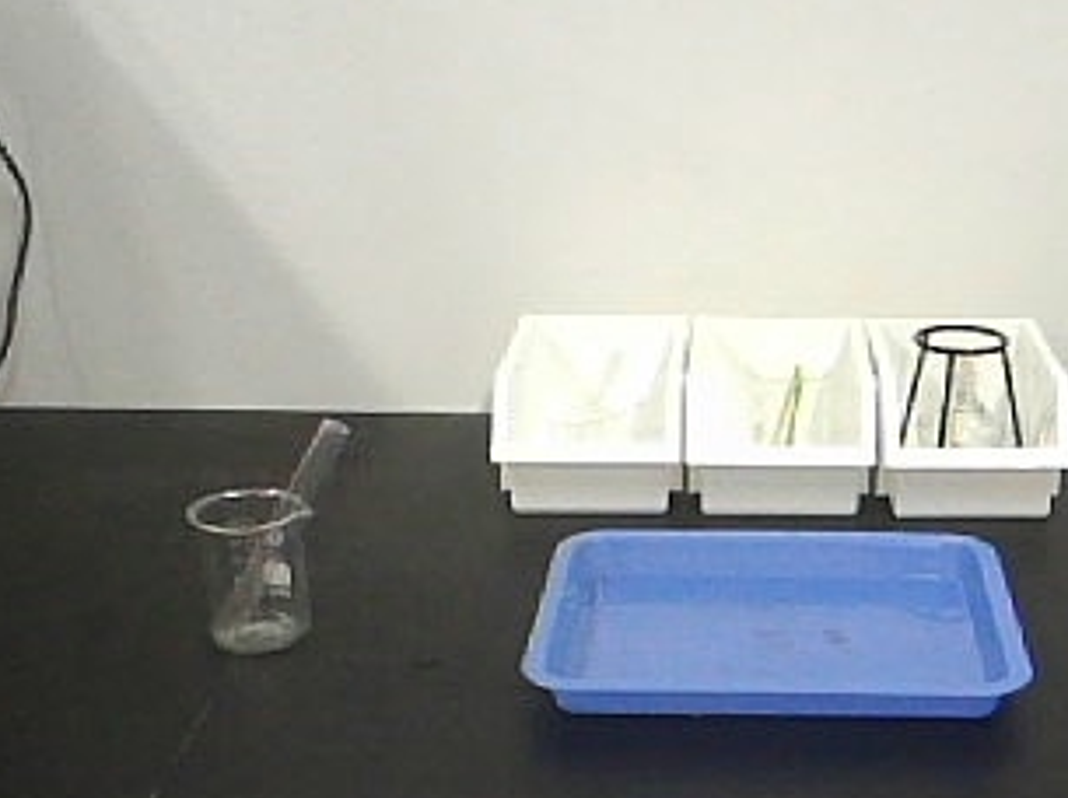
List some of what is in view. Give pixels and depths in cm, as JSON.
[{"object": "glass beaker on counter", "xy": [257, 537], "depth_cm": 120.1}, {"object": "yellow green stirrers", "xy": [789, 418], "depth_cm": 156.4}, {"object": "blue plastic tray", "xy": [628, 624], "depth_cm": 123.9}, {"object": "black wire tripod stand", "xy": [954, 341], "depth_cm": 156.2}, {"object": "black power cable", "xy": [8, 127], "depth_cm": 158.0}]
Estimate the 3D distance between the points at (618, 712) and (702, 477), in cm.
37.7
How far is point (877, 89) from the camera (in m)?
1.542
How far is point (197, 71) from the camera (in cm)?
155.1
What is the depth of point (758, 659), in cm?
119.5
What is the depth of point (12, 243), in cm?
163.2
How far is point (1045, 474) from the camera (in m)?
1.382
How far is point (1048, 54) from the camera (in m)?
1.527
